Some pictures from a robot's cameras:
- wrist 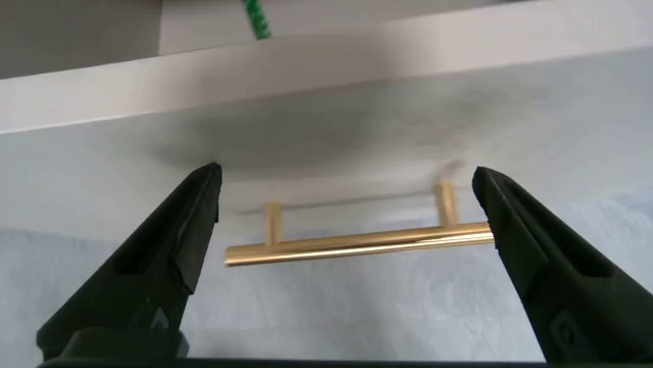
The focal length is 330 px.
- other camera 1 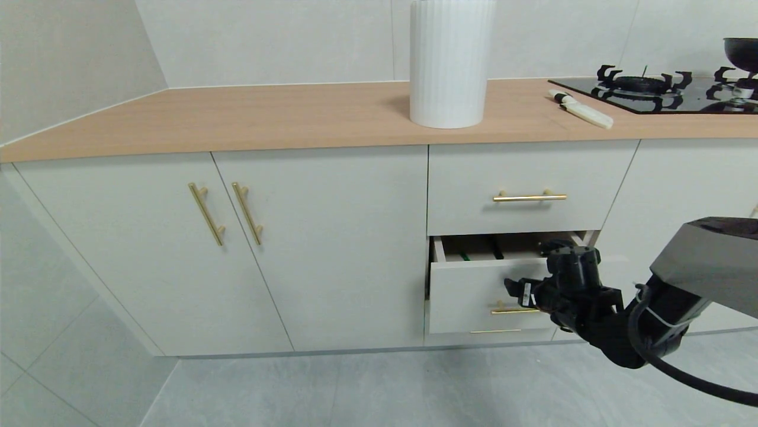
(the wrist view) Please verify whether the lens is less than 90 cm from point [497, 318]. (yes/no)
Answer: yes
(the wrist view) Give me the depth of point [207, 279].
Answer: ~65.6 cm
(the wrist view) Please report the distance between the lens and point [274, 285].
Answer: ~63.7 cm
